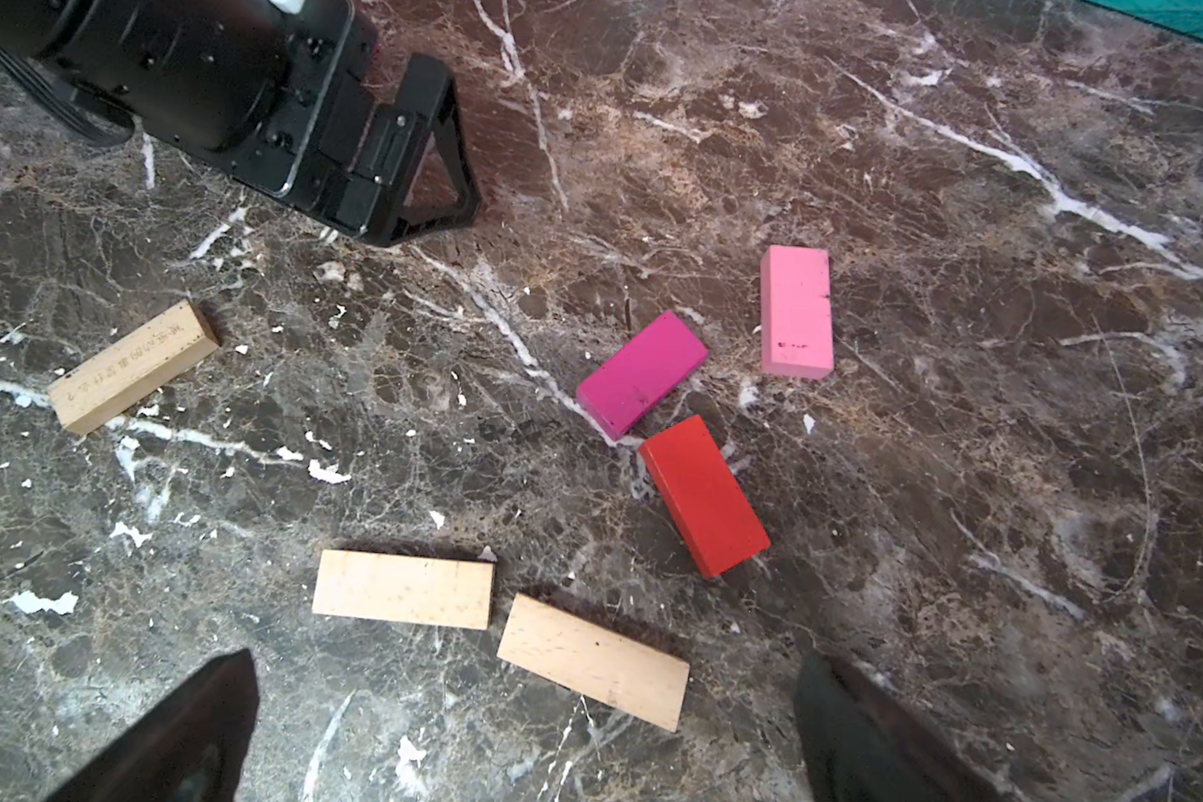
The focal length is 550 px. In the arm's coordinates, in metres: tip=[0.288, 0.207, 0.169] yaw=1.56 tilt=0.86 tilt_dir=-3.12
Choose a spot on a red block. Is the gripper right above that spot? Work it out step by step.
Red block: at (711, 511)
Where the gripper would land: (533, 641)
Gap right in the picture ~ 0.078 m
Gap up in the picture ~ 0.049 m
Picture right, in the arm's axes = (cos(yaw), sin(yaw)) = (cos(1.56), sin(1.56)) = (0.011, 1.000)
Picture up, in the arm's axes = (-sin(yaw), cos(yaw)) = (-1.000, 0.011)
Move = gap right * picture right + gap up * picture up = 0.078 * (0.011, 1.000) + 0.049 * (-1.000, 0.011) = (-0.048, 0.079) m
Goal = tip + move = (0.288, 0.207) + (-0.048, 0.079) = (0.240, 0.286) m
Length of the move = sqrt((-0.048)**2 + 0.079**2) = 0.092 m
Lined up (within 0.02 m)? 0.092 >= 0.02, so no
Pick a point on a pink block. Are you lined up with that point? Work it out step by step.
Pink block: at (645, 370)
Where the gripper would land: (533, 641)
Gap right in the picture ~ 0.054 m
Gap up in the picture ~ 0.110 m
Picture right, in the arm's axes = (cos(yaw), sin(yaw)) = (cos(1.56), sin(1.56)) = (0.011, 1.000)
Picture up, in the arm's axes = (-sin(yaw), cos(yaw)) = (-1.000, 0.011)
Move = gap right * picture right + gap up * picture up = 0.054 * (0.011, 1.000) + 0.110 * (-1.000, 0.011) = (-0.109, 0.055) m
Goal = tip + move = (0.288, 0.207) + (-0.109, 0.055) = (0.179, 0.262) m
Length of the move = sqrt((-0.109)**2 + 0.055**2) = 0.122 m
Lined up (within 0.02 m)? 0.122 >= 0.02, so no
